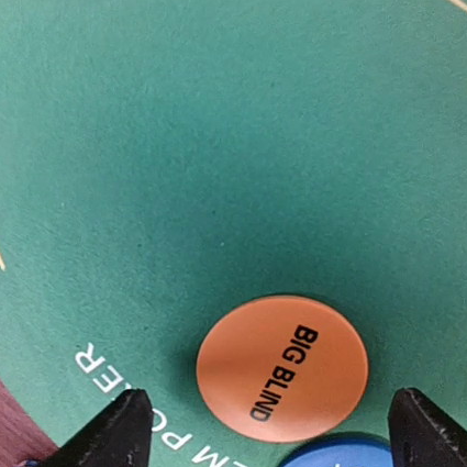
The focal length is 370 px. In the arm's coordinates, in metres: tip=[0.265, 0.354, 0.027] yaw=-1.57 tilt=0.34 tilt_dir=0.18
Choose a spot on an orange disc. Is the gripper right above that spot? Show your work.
Orange disc: at (282, 366)
Spot straight below the gripper: (272, 401)
Offset right in the image ~ 0.004 m
Offset up in the image ~ 0.012 m
Image right, in the arm's axes = (cos(yaw), sin(yaw)) = (cos(-1.57), sin(-1.57)) = (0.001, -1.000)
Image up, in the arm's axes = (-sin(yaw), cos(yaw)) = (1.000, 0.001)
Move = offset right * image right + offset up * image up = 0.004 * (0.001, -1.000) + 0.012 * (1.000, 0.001) = (0.012, -0.004) m
Goal = tip + move = (0.265, 0.354) + (0.012, -0.004) = (0.277, 0.350) m
Length of the move = sqrt(0.012**2 + (-0.004)**2) = 0.013 m
Lined up (within 0.02 m)? 0.013 < 0.02, so yes
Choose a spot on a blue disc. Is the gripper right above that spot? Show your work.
Blue disc: at (341, 458)
Spot straight below the gripper: (272, 401)
Offset right in the image ~ 0.022 m
Offset up in the image ~ -0.025 m
Image right, in the arm's axes = (cos(yaw), sin(yaw)) = (cos(-1.57), sin(-1.57)) = (0.001, -1.000)
Image up, in the arm's axes = (-sin(yaw), cos(yaw)) = (1.000, 0.001)
Move = offset right * image right + offset up * image up = 0.022 * (0.001, -1.000) + (-0.025) * (1.000, 0.001) = (-0.025, -0.022) m
Goal = tip + move = (0.265, 0.354) + (-0.025, -0.022) = (0.240, 0.332) m
Length of the move = sqrt((-0.025)**2 + (-0.022)**2) = 0.033 m
Lined up (within 0.02 m)? 0.033 >= 0.02, so no
